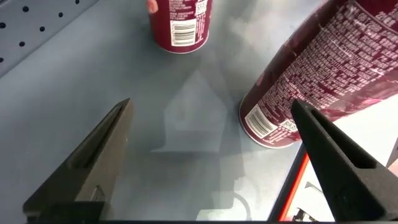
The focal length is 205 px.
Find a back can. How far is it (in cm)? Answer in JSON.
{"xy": [181, 25], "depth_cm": 19.8}
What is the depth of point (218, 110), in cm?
21.1
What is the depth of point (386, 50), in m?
0.081
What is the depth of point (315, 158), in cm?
10.1
